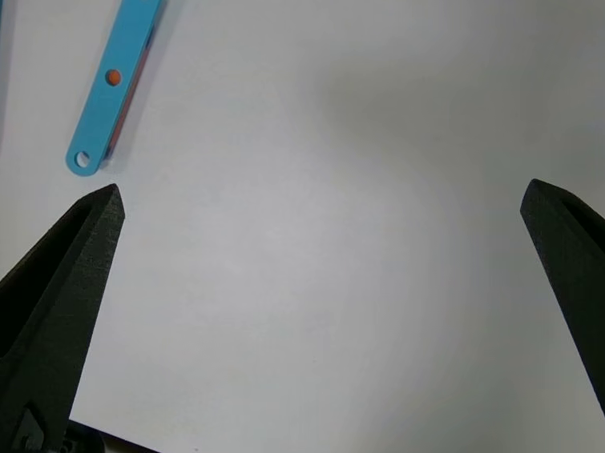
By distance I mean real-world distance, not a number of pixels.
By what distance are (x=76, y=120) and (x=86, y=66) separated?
0.105 feet

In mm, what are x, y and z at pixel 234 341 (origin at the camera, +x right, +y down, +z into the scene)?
(-42, 71, 320)

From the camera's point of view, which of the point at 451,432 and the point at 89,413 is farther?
the point at 89,413

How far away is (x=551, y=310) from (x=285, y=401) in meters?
0.165

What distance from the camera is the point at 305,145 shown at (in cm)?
29.5

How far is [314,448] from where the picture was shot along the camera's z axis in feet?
1.074

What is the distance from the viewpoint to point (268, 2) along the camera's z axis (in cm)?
28.4

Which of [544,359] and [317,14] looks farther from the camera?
[544,359]

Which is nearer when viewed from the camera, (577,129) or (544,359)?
(577,129)

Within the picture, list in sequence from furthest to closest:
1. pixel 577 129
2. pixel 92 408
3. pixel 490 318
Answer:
pixel 92 408 → pixel 490 318 → pixel 577 129

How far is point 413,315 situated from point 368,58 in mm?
148

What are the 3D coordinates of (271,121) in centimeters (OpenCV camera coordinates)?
(-1.8, -6.0, 29.5)

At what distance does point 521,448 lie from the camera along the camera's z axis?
0.314 metres

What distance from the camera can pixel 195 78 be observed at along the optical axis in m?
0.295

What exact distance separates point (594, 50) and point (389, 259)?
0.153m

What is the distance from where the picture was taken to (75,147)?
0.294m

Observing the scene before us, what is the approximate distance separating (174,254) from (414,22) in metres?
0.190

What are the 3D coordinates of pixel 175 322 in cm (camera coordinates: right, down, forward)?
(-7.9, 6.0, 32.2)

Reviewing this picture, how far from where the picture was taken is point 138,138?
0.304 meters

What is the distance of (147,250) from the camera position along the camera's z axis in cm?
31.5

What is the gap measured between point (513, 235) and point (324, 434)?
0.165m

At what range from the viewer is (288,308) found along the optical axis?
0.313 meters

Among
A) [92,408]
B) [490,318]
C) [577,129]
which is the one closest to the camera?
[577,129]
